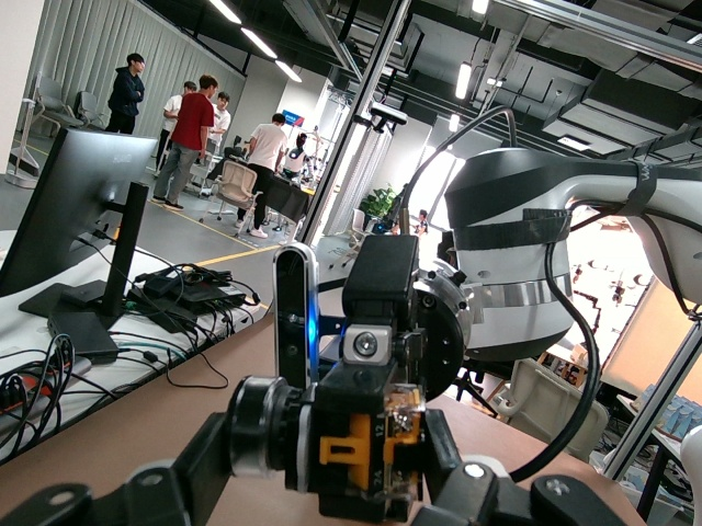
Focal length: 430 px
Question: Is the point at x=117, y=294 or is the point at x=466, y=195 the farther one from the camera?
Answer: The point at x=117, y=294

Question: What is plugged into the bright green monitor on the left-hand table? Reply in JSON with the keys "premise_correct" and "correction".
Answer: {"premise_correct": false, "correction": "The monitor on the left is black, not bright green."}

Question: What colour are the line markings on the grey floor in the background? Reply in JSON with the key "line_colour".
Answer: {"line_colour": "yellow"}

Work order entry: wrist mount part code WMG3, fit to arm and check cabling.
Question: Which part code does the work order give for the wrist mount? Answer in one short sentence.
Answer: The wrist mount's part code is WMG3.

Question: dist the spot at x=366, y=443 to the point at x=466, y=195? (Unit: cm) Spell it out.
Answer: Twenty-nine centimetres

Question: What's the depth of the point at x=527, y=238 in this frame? (Unit: cm) Spell it out.
Answer: Thirty-five centimetres

Question: What's the camera depth reading for the spot at x=366, y=443? (Unit: cm) Spell it out.
Answer: Thirteen centimetres

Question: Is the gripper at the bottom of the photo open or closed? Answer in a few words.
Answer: It looks open.

